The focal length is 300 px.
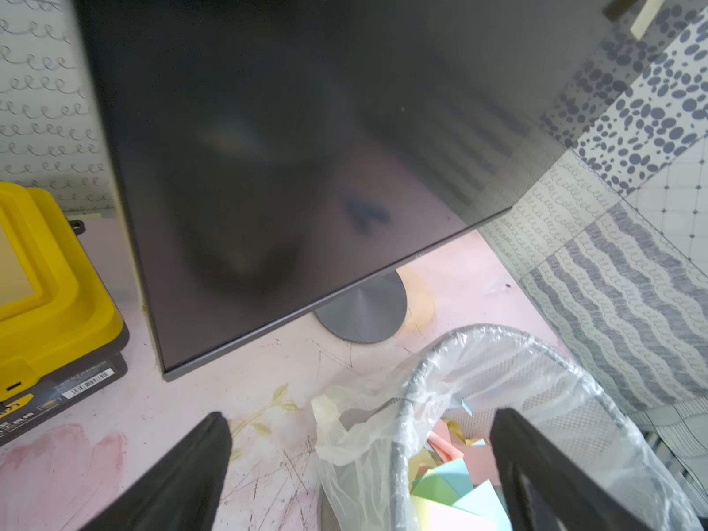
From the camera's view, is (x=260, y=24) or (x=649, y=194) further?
(x=649, y=194)

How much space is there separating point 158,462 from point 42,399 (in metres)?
0.343

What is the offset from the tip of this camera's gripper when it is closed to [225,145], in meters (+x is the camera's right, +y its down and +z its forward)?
(-0.049, -0.089, 0.013)

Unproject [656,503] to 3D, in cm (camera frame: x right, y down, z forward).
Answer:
(22.7, 16.7, 22.1)

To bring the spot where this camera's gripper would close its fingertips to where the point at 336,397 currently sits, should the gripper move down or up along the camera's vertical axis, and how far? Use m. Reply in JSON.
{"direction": "down", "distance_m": 0.057}

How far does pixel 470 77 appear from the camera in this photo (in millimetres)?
169

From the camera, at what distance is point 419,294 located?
1.998ft

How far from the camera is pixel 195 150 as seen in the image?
104 mm

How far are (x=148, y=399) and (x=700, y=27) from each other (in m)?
0.984

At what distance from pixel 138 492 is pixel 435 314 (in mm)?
568

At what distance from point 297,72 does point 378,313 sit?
0.465 meters

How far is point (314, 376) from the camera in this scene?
45.2 centimetres

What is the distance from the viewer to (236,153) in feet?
0.375

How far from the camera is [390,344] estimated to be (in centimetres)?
52.5

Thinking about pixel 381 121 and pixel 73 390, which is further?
pixel 73 390

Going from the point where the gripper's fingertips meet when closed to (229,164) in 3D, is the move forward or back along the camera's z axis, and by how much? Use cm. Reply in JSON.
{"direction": "forward", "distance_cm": 2.0}

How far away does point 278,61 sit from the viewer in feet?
0.317

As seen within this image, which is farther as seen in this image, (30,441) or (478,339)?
(30,441)

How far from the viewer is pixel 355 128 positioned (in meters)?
0.143

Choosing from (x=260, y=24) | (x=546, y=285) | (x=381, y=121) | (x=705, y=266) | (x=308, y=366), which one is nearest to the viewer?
(x=260, y=24)

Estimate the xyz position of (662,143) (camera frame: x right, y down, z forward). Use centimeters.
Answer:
(57.5, -21.4, 53.5)

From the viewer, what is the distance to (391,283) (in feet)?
1.906

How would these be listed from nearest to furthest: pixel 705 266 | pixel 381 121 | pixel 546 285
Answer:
pixel 381 121 → pixel 705 266 → pixel 546 285

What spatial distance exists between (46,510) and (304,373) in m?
0.278

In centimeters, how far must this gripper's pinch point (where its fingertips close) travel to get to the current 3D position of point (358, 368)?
40.0

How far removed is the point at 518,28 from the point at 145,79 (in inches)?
7.37

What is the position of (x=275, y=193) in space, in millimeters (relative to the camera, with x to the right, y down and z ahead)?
(-38, -33, 144)
